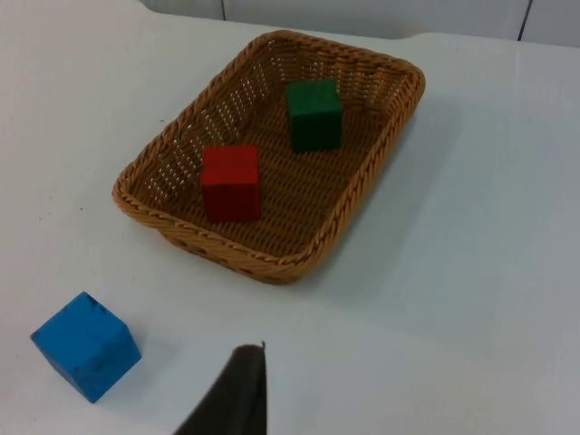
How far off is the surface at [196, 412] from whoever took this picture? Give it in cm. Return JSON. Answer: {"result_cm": 8.8}
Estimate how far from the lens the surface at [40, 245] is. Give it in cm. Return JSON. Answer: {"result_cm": 51.5}
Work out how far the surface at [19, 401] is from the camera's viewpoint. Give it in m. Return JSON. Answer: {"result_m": 0.417}
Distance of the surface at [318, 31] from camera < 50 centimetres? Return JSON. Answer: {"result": false}
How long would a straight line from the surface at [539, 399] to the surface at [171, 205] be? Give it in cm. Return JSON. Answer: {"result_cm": 34.6}
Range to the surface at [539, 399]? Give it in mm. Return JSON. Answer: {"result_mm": 402}
